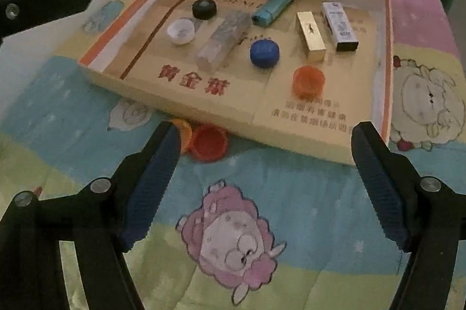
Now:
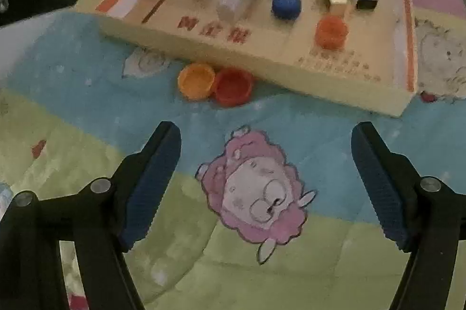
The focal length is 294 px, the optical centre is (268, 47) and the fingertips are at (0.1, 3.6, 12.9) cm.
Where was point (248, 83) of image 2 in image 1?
[224, 139]
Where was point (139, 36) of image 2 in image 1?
[122, 88]
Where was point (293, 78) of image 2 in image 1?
[267, 133]
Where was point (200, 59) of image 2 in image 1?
[179, 113]
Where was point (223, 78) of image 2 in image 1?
[200, 134]
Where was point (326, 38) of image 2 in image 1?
[303, 88]
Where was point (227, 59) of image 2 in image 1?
[204, 114]
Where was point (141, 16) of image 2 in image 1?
[123, 66]
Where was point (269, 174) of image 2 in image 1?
[242, 227]
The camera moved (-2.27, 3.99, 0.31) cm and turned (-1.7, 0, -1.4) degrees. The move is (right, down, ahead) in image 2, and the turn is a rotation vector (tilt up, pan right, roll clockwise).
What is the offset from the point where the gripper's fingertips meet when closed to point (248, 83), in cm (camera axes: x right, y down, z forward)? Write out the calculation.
Match in image 1: (224, 139)
Lens distortion: too large to triangulate
Estimated depth ≈ 22.8 cm
Right of the camera = (x - centre x) * depth / focal length = (248 - 268) * 22.8 / 294 = -1.6 cm
Down from the camera = (y - centre y) * depth / focal length = (83 - 47) * 22.8 / 294 = 2.8 cm
Offset = (right, down, depth) - fingertips = (-1.6, 2.8, 22.8) - (0.1, 3.6, 12.9) = (-1.7, -0.8, 9.9) cm
Between the fingers? no
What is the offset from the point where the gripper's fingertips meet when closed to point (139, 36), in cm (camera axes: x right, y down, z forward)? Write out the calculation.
Match in image 1: (122, 88)
Lens distortion: too large to triangulate
Estimated depth ≈ 25.2 cm
Right of the camera ≈ -11.9 cm
Down from the camera ≈ -1.0 cm
Offset = (right, down, depth) - fingertips = (-11.9, -1.0, 25.2) - (0.1, 3.6, 12.9) = (-12.0, -4.6, 12.3) cm
Between the fingers? no
